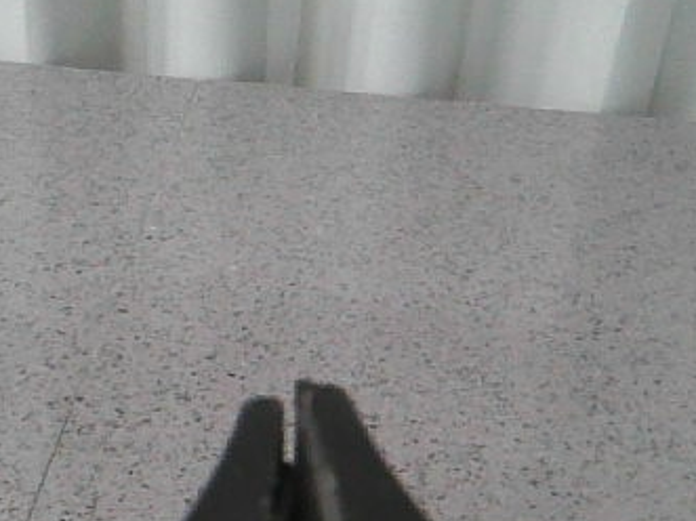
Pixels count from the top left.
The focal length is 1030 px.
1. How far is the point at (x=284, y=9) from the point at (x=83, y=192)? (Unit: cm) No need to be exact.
Somewhere around 22 cm.
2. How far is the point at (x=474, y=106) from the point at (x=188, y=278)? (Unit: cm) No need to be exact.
Somewhere around 29 cm.
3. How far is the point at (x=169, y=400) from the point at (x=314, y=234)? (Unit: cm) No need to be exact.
Somewhere around 15 cm.
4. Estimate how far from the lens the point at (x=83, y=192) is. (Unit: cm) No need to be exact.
It's roughly 55 cm from the lens.
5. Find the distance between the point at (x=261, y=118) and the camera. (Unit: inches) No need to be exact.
Somewhere near 26 in.
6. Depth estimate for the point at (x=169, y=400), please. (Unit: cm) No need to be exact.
Roughly 42 cm from the viewpoint.
